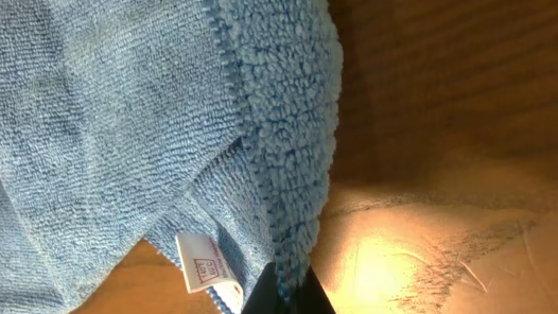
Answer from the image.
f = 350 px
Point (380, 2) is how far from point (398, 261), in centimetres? 8.2 centimetres
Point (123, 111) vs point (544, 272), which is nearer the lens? point (544, 272)
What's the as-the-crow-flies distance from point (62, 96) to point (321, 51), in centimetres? 10.9 centimetres
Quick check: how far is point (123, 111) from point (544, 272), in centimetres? 14.9 centimetres
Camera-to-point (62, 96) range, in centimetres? 14.0 centimetres
